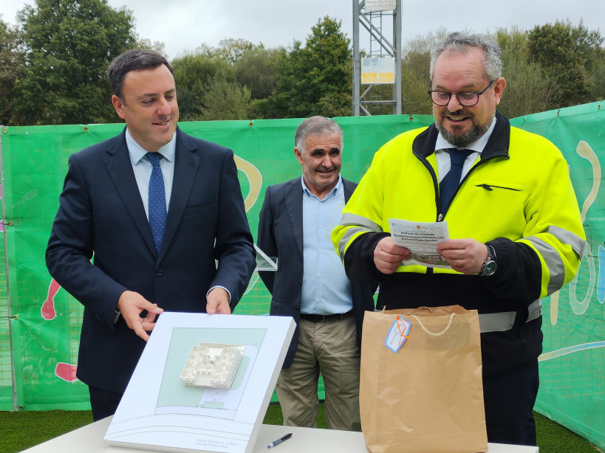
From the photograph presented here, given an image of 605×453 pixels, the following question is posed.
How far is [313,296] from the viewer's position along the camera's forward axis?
332 centimetres

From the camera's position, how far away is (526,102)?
29824 millimetres

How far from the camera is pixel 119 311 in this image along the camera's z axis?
200 cm

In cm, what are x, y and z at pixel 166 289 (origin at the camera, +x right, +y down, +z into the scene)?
(-47, 22, 211)

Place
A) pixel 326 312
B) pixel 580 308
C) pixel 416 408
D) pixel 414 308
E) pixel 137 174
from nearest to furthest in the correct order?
pixel 416 408
pixel 414 308
pixel 137 174
pixel 326 312
pixel 580 308

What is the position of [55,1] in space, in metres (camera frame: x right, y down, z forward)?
(-15.08, -13.75, 36.92)

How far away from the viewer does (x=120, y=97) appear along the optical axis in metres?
2.09

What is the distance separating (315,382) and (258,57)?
4565 cm

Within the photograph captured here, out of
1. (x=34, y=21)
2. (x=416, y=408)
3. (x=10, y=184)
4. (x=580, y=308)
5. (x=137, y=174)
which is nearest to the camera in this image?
(x=416, y=408)

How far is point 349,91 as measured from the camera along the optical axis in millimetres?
36542

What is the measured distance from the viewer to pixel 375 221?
6.94 ft

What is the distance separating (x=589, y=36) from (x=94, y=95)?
30.3 metres

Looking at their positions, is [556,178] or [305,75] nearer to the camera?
[556,178]

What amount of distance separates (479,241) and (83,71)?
120 feet

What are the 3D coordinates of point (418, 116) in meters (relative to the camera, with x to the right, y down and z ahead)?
(0.90, -0.85, 4.74)

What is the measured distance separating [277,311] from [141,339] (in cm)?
126

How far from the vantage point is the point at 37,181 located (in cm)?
494

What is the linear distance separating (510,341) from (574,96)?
119ft

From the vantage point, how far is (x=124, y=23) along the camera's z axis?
37.2 meters

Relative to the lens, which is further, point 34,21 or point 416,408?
point 34,21

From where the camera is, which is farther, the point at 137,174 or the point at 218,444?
the point at 137,174

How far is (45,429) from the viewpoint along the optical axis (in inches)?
182

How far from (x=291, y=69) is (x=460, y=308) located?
37756 millimetres
